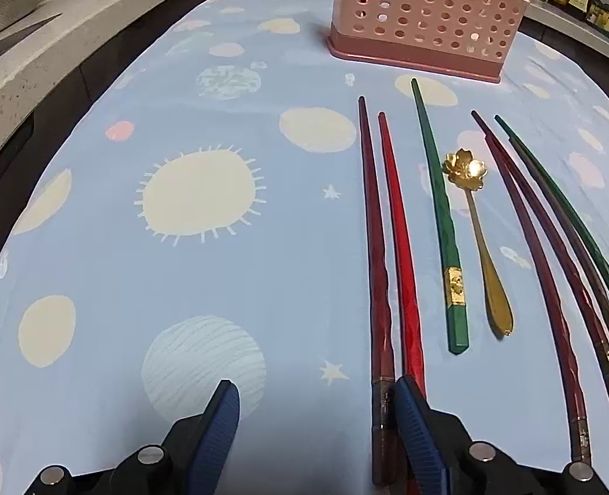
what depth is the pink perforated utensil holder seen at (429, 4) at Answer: 247 millimeters
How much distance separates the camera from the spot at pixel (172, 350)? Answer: 127 millimeters
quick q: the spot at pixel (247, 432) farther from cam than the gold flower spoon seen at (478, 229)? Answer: nope
